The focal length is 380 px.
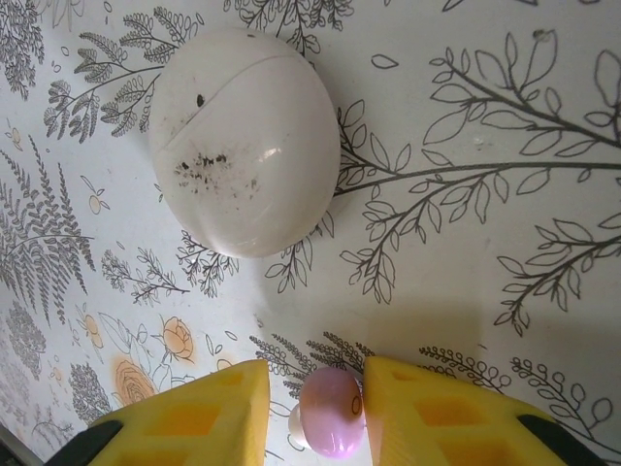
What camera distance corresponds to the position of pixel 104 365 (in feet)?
0.61

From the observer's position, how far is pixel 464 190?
7.0cm

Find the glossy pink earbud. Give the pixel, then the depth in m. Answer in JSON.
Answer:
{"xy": [332, 427], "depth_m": 0.088}

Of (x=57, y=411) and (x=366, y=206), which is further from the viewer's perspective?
(x=57, y=411)

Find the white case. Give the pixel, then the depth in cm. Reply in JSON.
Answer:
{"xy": [243, 141], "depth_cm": 7.1}

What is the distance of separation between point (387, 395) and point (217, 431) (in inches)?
1.25

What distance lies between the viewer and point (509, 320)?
0.232 feet

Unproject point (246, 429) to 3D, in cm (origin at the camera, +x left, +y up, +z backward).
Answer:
(1.2, -3.5, -6.7)

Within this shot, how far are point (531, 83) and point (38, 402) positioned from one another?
0.35 metres

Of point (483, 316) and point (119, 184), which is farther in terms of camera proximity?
point (119, 184)

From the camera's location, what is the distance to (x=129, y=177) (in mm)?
135

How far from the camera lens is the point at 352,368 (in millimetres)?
96

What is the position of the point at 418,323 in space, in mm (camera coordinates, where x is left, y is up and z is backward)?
(-23, -20, -82)

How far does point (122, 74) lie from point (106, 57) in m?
0.01

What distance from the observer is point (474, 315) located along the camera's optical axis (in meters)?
0.07

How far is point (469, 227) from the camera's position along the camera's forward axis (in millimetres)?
71

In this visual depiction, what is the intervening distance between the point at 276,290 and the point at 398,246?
0.04 m

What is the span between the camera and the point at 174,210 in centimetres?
9.2

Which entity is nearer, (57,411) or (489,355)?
(489,355)

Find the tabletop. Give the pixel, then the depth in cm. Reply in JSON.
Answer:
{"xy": [505, 194], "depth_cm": 6.6}
